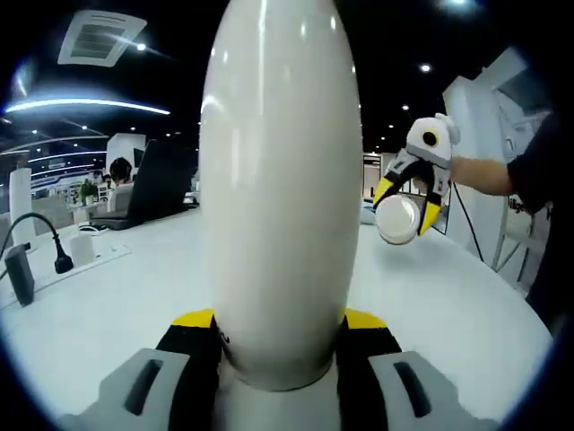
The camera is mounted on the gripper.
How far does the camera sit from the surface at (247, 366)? Along the camera's viewing axis, the surface at (247, 366) is 2.6 inches out.
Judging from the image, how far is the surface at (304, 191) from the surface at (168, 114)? The estimated distance from the surface at (168, 114) to the surface at (304, 191) is 208.1 inches.
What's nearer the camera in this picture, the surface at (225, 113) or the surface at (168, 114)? For the surface at (225, 113) versus the surface at (168, 114), closer to the camera is the surface at (225, 113).
